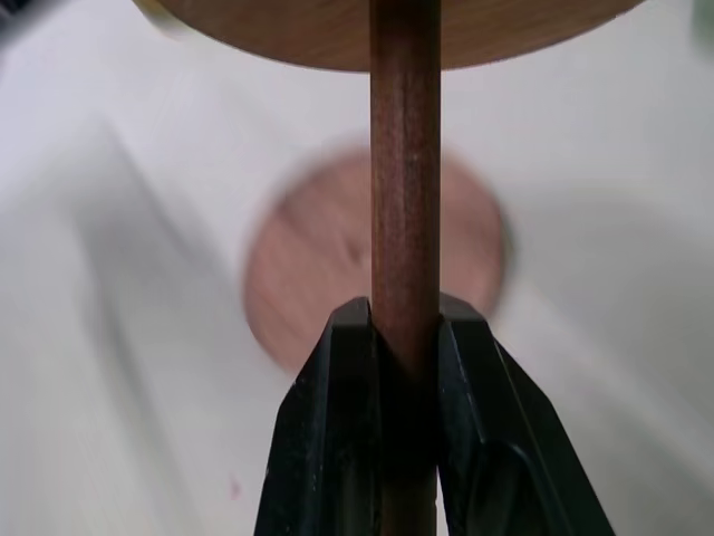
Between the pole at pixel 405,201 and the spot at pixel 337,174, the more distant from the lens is the spot at pixel 337,174.
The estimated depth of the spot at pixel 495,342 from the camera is 0.073 m.
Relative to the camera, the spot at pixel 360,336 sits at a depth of 0.074 m.
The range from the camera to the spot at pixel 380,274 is 0.079 m.
